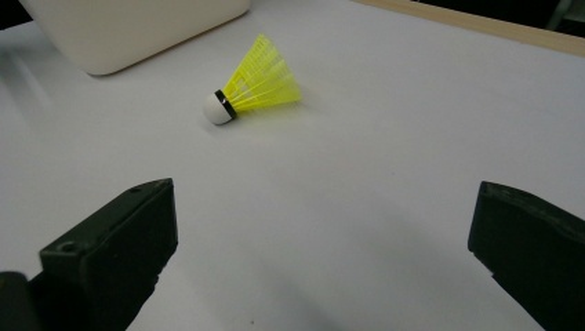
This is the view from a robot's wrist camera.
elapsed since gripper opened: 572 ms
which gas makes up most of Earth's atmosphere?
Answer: nitrogen
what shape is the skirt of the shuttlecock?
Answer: It's a cone that flares out from the tip.
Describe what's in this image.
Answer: A yellow shuttlecock with a white tip lies on a white surface beyond two dark gripper fingers, with part of a pale container at the top left.
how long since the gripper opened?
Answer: It has been 572 ms since the gripper opened.
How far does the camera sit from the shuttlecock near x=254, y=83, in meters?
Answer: about 0.245 m
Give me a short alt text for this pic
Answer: Shuttlecock on a white table, gripper view
